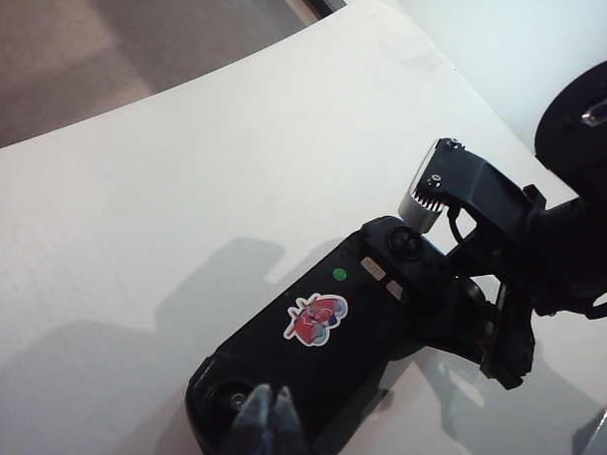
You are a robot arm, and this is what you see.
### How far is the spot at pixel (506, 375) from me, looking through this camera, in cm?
24.5 centimetres

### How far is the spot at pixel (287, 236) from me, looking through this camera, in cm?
35.8 centimetres

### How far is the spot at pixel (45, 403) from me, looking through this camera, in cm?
26.1 centimetres

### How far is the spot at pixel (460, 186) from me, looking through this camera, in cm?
27.1 centimetres

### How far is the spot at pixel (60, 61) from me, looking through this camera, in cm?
120.8 centimetres

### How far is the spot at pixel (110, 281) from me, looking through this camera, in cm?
30.1 centimetres

